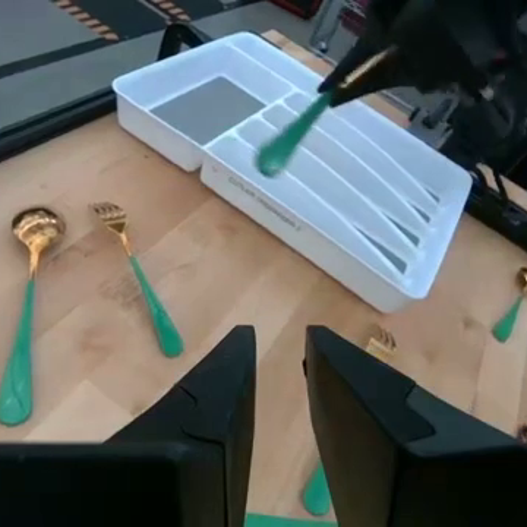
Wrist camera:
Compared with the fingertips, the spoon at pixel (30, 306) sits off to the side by 0.168 m left.
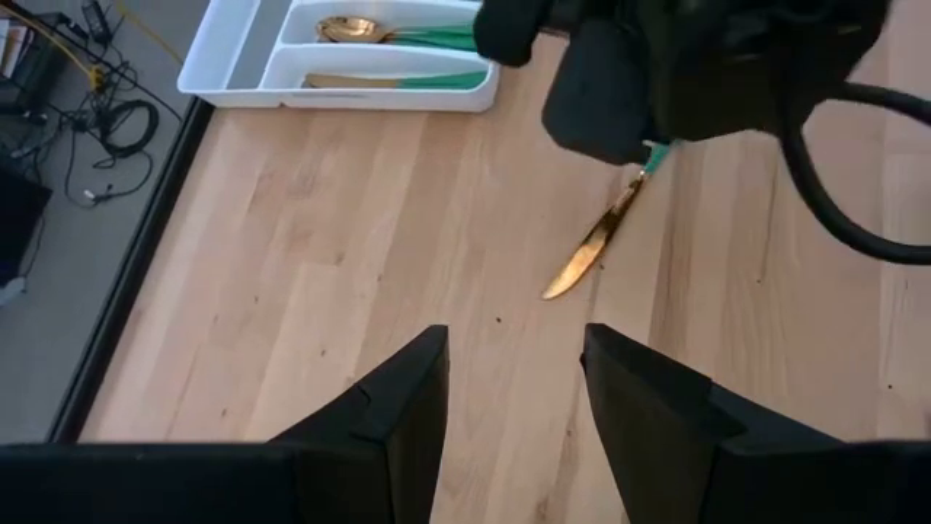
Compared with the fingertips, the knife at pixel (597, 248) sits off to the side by 0.092 m right.
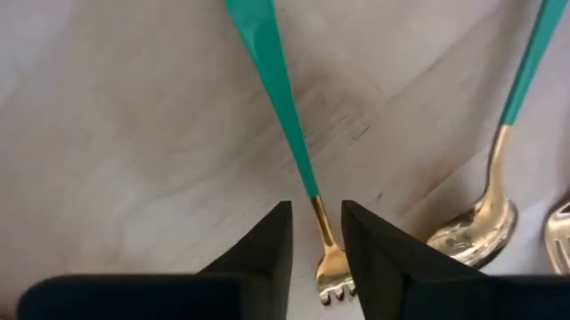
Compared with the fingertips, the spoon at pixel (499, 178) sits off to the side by 0.083 m right.
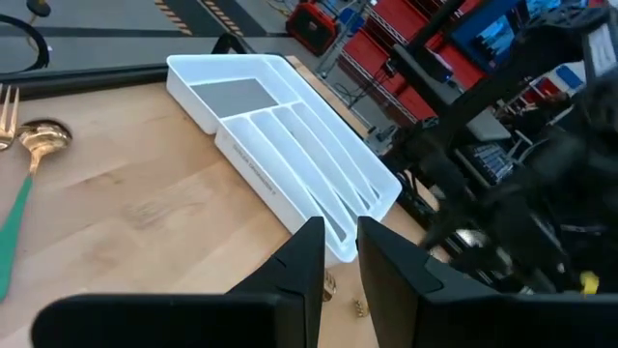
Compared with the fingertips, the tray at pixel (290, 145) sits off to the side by 0.047 m left.
